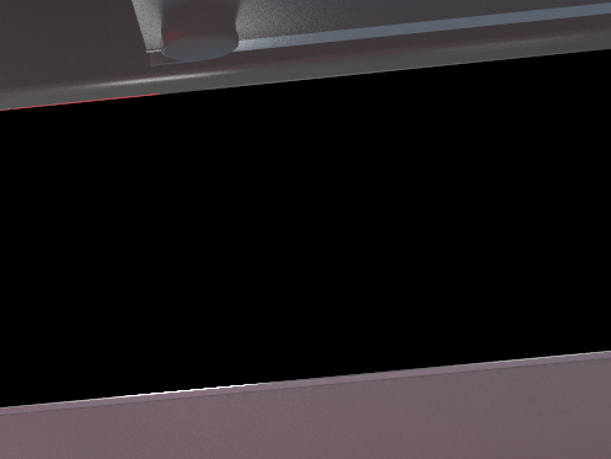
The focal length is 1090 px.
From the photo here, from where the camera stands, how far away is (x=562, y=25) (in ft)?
2.61

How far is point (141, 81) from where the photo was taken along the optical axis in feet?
2.66

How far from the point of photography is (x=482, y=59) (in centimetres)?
86

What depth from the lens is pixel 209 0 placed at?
66 centimetres

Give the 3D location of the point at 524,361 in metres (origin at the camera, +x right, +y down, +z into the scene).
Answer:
(0.30, 0.18, 1.52)

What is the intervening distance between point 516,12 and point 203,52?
215 mm

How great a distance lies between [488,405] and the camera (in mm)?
1506

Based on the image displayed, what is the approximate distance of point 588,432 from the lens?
4.95 ft

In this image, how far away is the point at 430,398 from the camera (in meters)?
1.50

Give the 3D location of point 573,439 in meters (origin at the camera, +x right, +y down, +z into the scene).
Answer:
(0.36, 0.28, 1.51)

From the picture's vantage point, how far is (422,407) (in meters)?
1.50

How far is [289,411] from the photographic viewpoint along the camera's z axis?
58.7 inches

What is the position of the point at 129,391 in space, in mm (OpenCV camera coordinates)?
(-370, 342, 2271)

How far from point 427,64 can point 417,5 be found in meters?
0.14

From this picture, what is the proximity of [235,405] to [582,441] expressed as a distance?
1.54 feet

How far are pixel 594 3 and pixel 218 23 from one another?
256 millimetres
